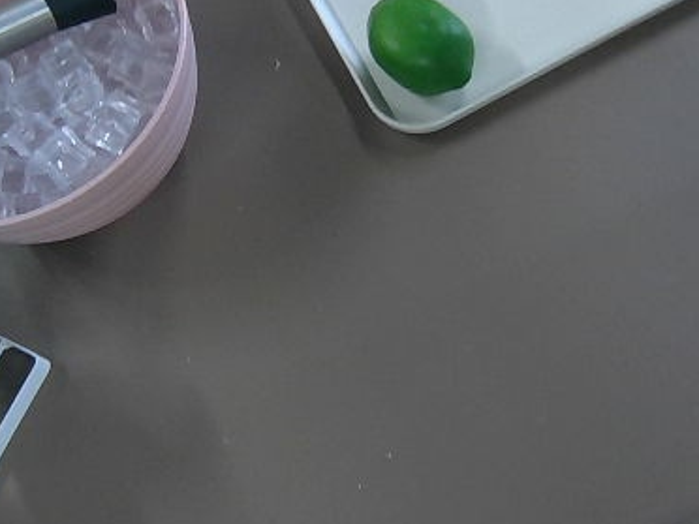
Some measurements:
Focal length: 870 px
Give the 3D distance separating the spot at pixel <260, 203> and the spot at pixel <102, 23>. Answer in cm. Roughly 14 cm.
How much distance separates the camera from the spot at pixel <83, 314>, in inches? Around 21 in.
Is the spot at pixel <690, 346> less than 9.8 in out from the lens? No.
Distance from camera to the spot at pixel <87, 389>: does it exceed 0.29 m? Yes.
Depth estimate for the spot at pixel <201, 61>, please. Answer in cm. 58 cm or so.
